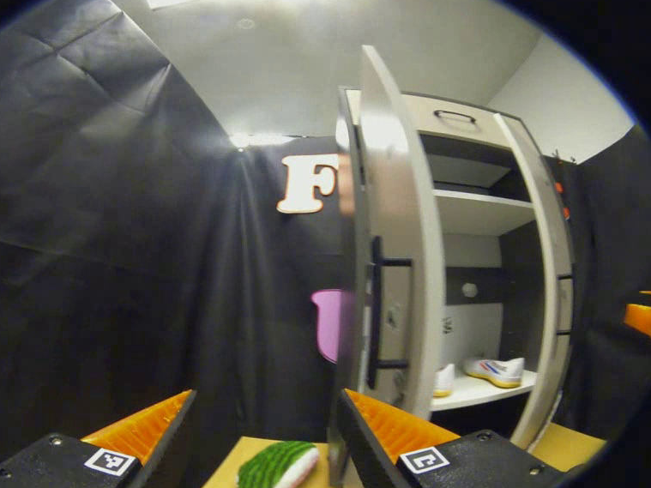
Please report the distance between the lens and the white shoe cabinet located at (478, 210). Use a full sentence.

Measured from the camera, the white shoe cabinet located at (478, 210) is 603 millimeters away.

Let me know the depth of the point at (229, 250). Use a full sentence.

Looking through the camera, the point at (229, 250) is about 996 millimeters away.

Give me the depth of the point at (437, 114). Use a full sentence.

The z-distance from the camera to the point at (437, 114) is 589 millimeters.

The point at (449, 322) is how far from the camera? Use a full sentence.

The camera is separated from the point at (449, 322) by 705 millimeters.

In terms of distance to the camera, which is greater: the point at (41, 262) or the point at (462, 291)? Use a full sentence.

Seen from the camera, of the point at (41, 262) and the point at (462, 291) the further one is the point at (462, 291).

Identify whichever of the point at (183, 88) and the point at (320, 201) lies farther from the camera. Use a full sentence.

Of the point at (183, 88) and the point at (320, 201), the more remote from the camera is the point at (320, 201).

